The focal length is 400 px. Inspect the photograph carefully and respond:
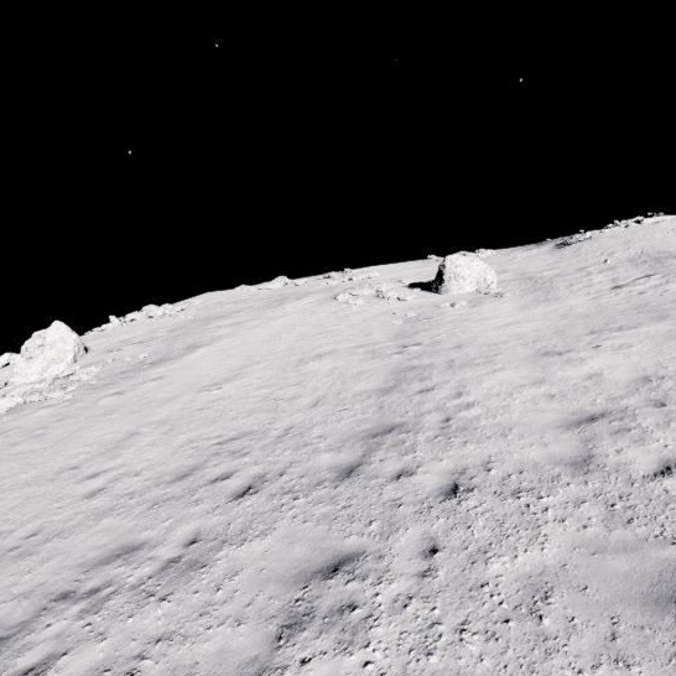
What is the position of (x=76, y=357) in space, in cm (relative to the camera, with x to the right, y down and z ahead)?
(-1521, 116, 2317)

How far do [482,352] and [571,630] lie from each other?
1002cm

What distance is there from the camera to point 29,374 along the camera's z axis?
21.6m

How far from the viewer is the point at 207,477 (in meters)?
8.99

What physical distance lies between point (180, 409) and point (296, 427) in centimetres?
533

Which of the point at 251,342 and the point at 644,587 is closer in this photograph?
the point at 644,587

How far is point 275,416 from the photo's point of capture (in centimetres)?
1158

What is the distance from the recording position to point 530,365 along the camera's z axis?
11236 mm

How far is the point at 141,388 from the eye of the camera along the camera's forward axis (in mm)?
16683

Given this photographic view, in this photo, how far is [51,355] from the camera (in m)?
22.7

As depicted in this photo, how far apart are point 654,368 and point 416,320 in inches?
400

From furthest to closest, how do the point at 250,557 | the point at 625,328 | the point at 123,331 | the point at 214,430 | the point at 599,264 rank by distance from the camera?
1. the point at 123,331
2. the point at 599,264
3. the point at 625,328
4. the point at 214,430
5. the point at 250,557

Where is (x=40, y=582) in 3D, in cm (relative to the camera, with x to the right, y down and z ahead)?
(-505, 416, 669)

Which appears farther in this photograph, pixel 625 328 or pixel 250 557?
pixel 625 328

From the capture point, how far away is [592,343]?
11837 millimetres

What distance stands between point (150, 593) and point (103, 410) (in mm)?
11215

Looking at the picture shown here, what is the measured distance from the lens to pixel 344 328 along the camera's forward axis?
19370 millimetres

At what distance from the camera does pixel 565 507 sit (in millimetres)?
5572

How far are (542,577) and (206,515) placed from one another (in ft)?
18.9

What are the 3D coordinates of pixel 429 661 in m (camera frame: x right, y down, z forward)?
(0.92, 3.27, 3.92)

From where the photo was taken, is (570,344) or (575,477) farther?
(570,344)

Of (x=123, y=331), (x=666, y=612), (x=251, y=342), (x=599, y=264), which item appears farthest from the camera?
(x=123, y=331)

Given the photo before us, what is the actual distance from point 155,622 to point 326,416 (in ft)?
20.4
